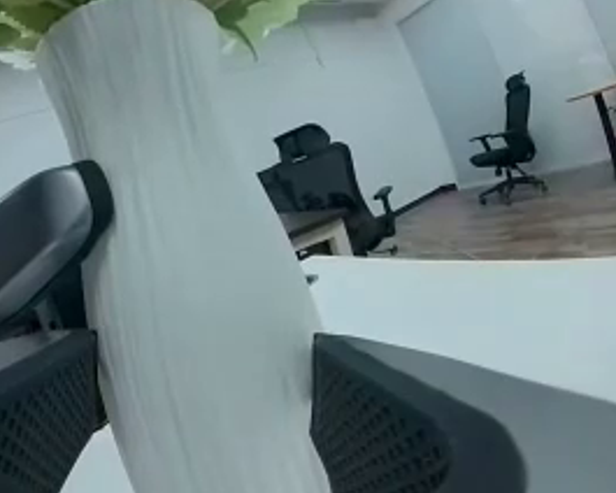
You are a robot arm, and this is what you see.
Operator: Check which of pixel 259,447 and pixel 398,77 is farther from the camera.
Robot: Pixel 398,77.
Operator: Estimate the camera's range to pixel 363,154. Report lengths in meters.
Robot: About 3.34 meters.
Operator: Given 2 meters, is pixel 405,177 nearer the camera than that?
Robot: No.
Operator: Estimate the distance that separates pixel 447,56 and pixel 363,154. Report lengths in meters.
Robot: About 1.36 meters.
